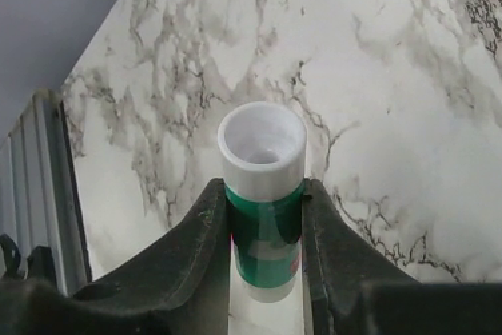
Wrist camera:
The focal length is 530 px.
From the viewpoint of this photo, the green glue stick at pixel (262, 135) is 12cm away.
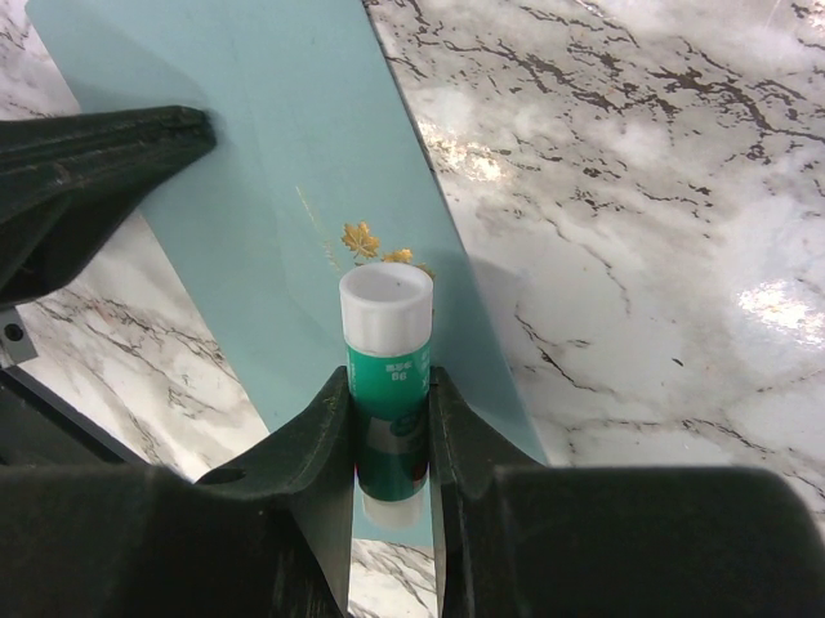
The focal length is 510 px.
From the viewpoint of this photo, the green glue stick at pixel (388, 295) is 10cm away.
